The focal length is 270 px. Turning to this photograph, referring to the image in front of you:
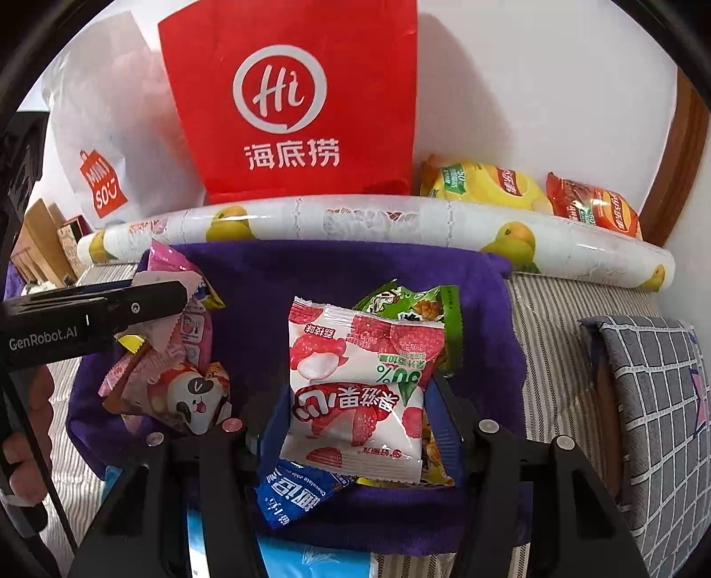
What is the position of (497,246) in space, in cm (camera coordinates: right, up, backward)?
(11.1, 4.6, -20.1)

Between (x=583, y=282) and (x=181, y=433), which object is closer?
(x=181, y=433)

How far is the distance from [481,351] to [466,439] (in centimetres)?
11.6

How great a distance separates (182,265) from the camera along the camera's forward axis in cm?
17.6

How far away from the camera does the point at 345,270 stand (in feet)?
0.722

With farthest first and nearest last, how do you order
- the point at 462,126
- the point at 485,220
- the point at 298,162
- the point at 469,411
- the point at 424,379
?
the point at 462,126 > the point at 298,162 > the point at 485,220 > the point at 424,379 > the point at 469,411

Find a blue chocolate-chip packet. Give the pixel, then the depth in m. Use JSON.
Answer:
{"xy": [298, 494], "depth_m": 0.106}

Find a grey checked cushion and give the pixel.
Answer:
(653, 400)

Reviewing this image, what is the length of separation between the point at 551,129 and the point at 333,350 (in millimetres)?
391

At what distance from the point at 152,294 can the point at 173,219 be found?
0.159m

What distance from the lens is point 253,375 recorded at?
0.596ft

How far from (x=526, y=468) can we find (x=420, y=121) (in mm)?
350

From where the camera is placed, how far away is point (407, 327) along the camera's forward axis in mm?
110

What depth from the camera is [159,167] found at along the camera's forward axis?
218mm

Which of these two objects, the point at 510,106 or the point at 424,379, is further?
the point at 510,106

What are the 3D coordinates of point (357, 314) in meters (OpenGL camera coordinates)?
(-0.002, -0.005, -0.112)

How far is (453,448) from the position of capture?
7.1 centimetres

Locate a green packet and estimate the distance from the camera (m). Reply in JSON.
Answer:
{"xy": [418, 303], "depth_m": 0.148}

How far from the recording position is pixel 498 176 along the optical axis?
0.856ft

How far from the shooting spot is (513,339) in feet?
0.529
